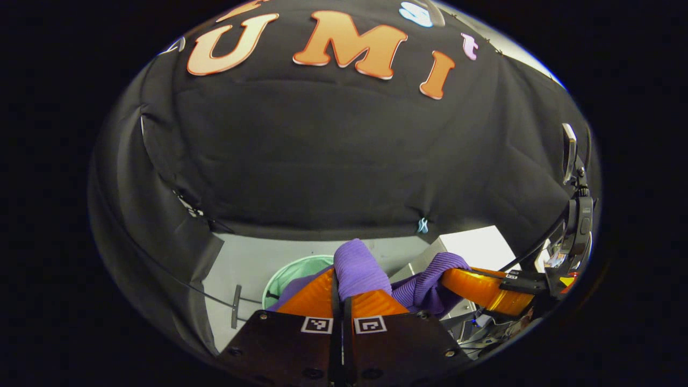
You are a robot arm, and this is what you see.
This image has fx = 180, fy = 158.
Relative to the camera, the point at (457,130) sits at a depth of 26.2 inches.
Relative to the camera, the point at (401,229) sits at a depth of 45.1 inches.
Relative to the camera, the point at (473,129) sits at a depth of 26.5 inches.
Relative to the camera, the point at (316,234) sits at a depth of 39.8 inches.
Relative to the camera, the point at (385,319) sits at a depth of 2.7 inches.
